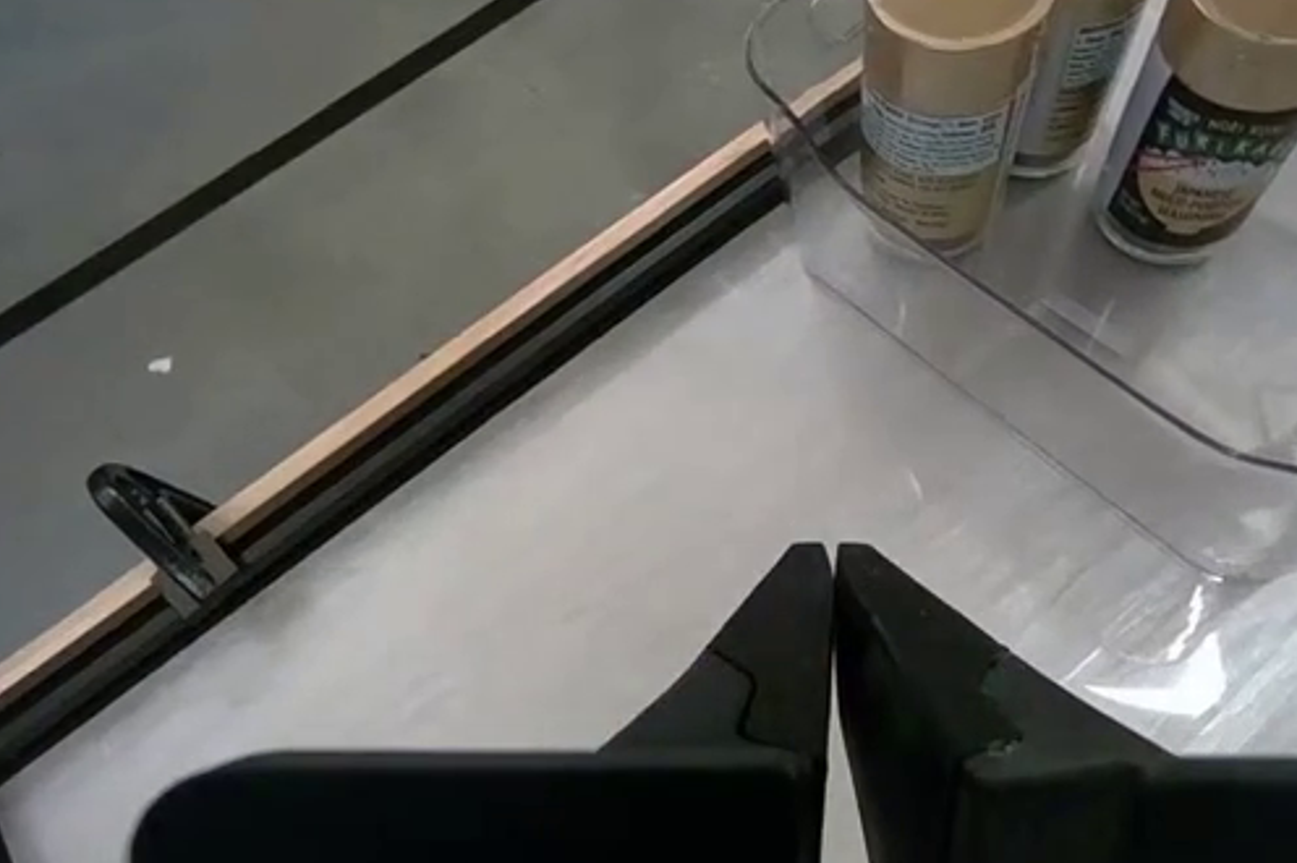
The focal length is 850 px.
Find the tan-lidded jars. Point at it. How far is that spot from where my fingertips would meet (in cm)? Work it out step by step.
Where the fingertips would meet: at (837, 587), depth ≈ 11.0 cm
Tan-lidded jars: at (955, 92), depth ≈ 27.0 cm
Ahead = object depth - fingertip depth = 27.0 - 11.0 = 16.0 cm
Right of the fingertips ≈ 5.3 cm
Down from the fingertips ≈ -13.0 cm
Straight-line distance = √(ahead² + right² + down²) = √(16.0² + 5.3² + (-13.0)²) = 21.3 cm
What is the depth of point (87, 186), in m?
1.657
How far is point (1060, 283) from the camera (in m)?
0.351
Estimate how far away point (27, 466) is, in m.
1.405
